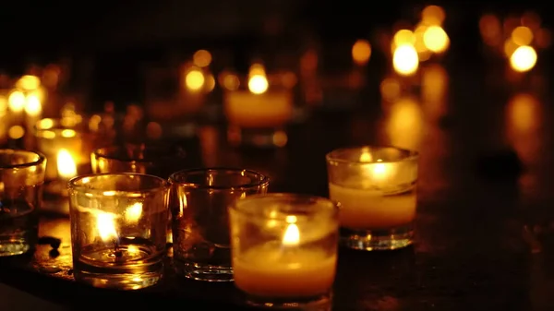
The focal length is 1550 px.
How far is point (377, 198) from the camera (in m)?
0.885
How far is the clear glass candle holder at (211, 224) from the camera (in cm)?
82.0
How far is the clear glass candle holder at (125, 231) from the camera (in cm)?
81.3
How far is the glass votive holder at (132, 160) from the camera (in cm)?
92.4
